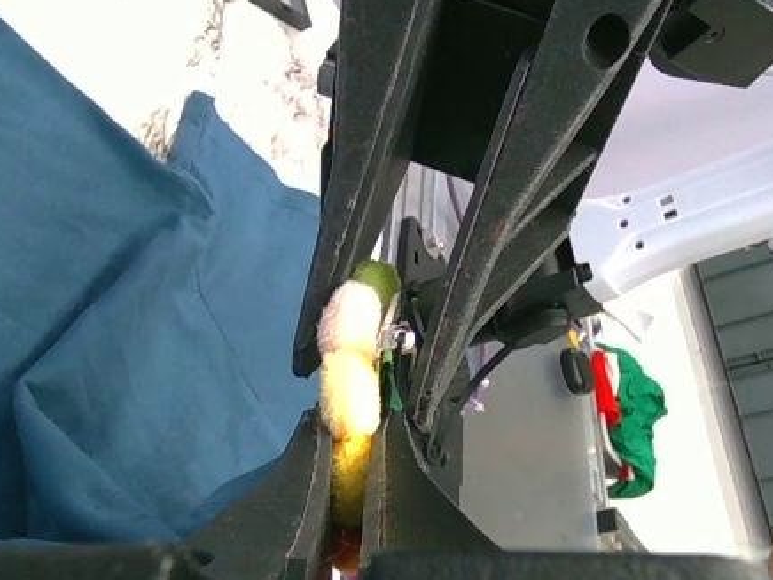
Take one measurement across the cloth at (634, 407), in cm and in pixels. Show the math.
Real span ≈ 25.3 cm
Opposite edges: (632, 355), (639, 495)
Span in the image = √((639 - 632)² + (495 - 355)²) = 140 px
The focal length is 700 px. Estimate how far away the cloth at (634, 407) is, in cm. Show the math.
Depth = focal length × real span / span in the image = 700 × 25.3 / 140 = 126.5 cm
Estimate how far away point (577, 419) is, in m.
0.952
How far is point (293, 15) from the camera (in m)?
0.517
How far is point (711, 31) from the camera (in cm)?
23.0
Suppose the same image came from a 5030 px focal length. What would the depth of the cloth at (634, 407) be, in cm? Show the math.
Depth = focal length × real span / span in the image = 5030 × 25.3 / 140 = 909.0 cm
